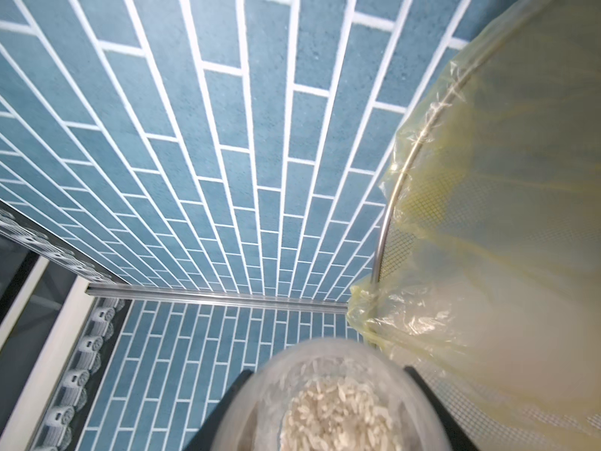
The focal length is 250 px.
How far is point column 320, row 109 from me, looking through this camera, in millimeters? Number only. 265
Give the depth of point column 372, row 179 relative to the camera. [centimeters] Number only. 34.4
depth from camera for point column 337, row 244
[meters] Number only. 0.513
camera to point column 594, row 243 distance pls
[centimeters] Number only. 17.4
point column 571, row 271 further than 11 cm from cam Yes
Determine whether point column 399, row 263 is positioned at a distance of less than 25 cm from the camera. Yes
